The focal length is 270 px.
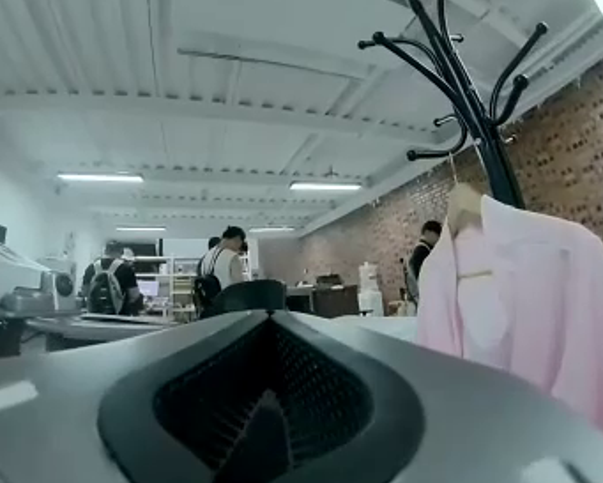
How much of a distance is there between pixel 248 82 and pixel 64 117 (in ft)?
7.142

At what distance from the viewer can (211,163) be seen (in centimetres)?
373.2

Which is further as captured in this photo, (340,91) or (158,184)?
(158,184)

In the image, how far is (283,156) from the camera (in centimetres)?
377.1

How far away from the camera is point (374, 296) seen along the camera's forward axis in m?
4.588

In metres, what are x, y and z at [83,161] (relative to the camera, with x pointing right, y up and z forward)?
(-3.264, 1.069, 3.129)

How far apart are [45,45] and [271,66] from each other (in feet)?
6.416

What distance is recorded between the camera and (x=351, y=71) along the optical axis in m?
1.762

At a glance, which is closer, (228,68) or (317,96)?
(228,68)

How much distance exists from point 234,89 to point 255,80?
0.751ft

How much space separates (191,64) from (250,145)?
1.551 meters

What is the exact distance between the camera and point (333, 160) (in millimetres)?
4038

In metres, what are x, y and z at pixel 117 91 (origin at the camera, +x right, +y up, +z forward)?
(-1.768, 1.383, 1.934)

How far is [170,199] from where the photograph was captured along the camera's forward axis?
13.919ft

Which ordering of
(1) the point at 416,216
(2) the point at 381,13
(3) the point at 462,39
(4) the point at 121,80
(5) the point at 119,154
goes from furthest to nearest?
(1) the point at 416,216
(5) the point at 119,154
(4) the point at 121,80
(2) the point at 381,13
(3) the point at 462,39

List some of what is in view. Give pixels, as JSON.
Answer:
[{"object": "robe", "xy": [534, 292]}]

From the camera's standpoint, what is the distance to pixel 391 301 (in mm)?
4515

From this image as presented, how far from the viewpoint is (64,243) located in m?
3.741
